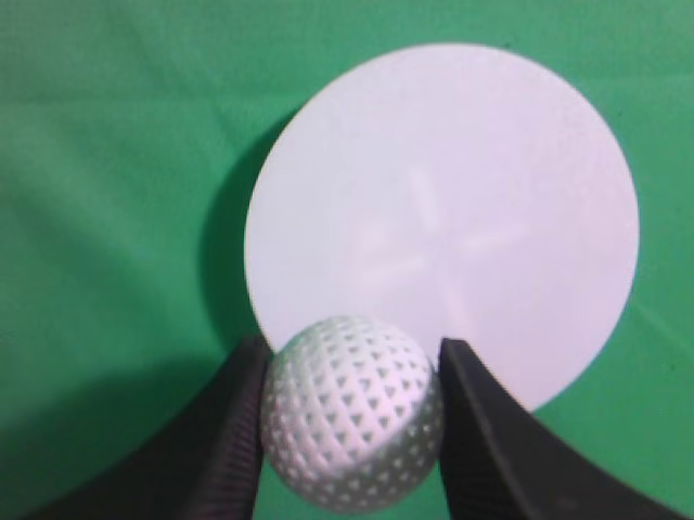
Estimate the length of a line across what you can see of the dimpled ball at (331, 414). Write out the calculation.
Actual size ≈ 3.4 cm
Edges: (261, 414), (442, 414)
Size in the image = 442 − 261 = 181 px
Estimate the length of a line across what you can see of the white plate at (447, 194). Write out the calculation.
Actual size ≈ 11.3 cm
Edges: (262, 170), (635, 257)
Size in the image = √((635 − 262)² + (257 − 170)²) = 383 px
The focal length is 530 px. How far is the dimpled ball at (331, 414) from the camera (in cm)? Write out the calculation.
Depth = focal length × actual size ÷ size in the image = 530 × 3.4 ÷ 181 = 10.0 cm
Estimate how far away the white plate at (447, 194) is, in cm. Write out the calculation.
Depth = focal length × actual size ÷ size in the image = 530 × 11.3 ÷ 383 = 15.6 cm
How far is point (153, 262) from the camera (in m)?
0.185
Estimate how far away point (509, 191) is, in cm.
15.7
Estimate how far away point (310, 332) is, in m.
0.109
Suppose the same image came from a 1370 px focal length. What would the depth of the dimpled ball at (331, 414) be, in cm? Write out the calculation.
Depth = focal length × actual size ÷ size in the image = 1370 × 3.4 ÷ 181 = 25.7 cm
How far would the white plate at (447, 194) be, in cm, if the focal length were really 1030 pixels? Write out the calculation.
Depth = focal length × actual size ÷ size in the image = 1030 × 11.3 ÷ 383 = 30.4 cm
